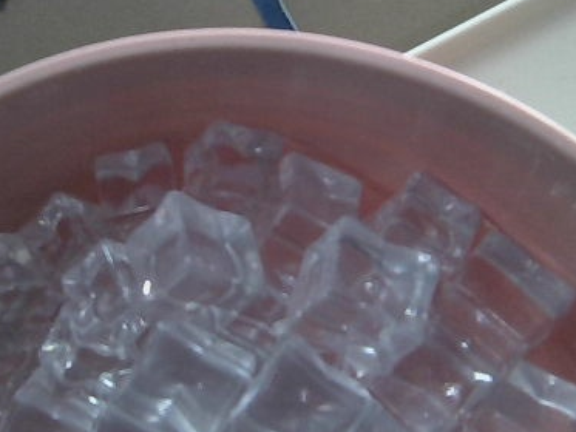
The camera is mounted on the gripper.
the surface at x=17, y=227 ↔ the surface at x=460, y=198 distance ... 104 mm
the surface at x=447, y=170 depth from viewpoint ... 155 mm
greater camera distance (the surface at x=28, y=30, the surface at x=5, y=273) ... The surface at x=28, y=30
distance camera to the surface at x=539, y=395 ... 169 mm
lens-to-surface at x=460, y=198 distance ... 163 mm
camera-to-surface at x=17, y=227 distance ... 167 mm
